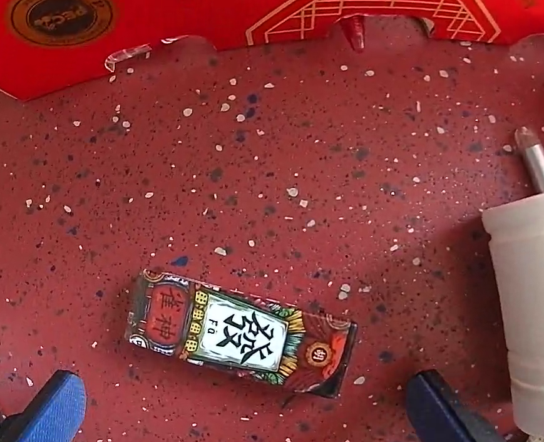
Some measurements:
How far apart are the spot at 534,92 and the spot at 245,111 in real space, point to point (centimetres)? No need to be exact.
about 13 cm

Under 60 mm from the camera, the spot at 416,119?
nope

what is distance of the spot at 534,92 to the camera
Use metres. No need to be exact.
about 0.14 m

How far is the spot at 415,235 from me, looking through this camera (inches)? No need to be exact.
about 5 in

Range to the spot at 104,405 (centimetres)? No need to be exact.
about 14 cm

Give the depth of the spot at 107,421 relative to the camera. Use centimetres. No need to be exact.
about 14 cm

